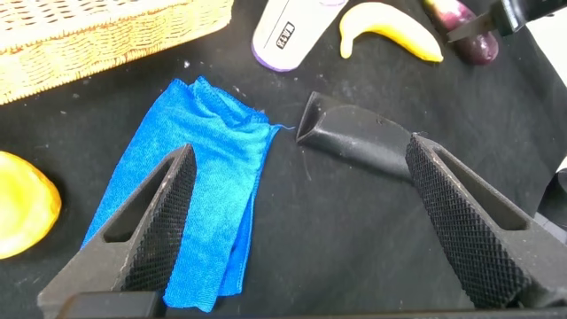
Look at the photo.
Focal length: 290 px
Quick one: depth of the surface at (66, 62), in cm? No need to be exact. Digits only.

22

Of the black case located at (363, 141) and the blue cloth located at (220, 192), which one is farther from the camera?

black case

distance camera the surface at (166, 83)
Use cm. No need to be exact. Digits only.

28

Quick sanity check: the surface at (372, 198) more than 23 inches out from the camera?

no

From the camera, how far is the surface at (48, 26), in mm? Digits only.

190

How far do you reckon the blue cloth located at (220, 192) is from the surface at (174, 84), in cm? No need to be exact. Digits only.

11

